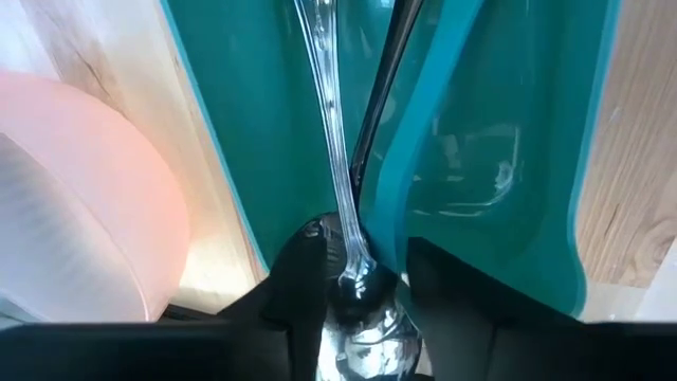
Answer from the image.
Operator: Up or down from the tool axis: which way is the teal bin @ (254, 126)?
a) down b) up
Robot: b
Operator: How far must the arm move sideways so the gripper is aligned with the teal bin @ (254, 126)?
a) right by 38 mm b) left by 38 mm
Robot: b
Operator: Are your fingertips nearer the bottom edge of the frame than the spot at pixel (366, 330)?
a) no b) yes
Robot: a
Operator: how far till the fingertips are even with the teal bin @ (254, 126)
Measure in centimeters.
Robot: 1.3 cm
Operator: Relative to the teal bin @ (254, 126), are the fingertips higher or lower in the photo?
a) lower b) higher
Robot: a
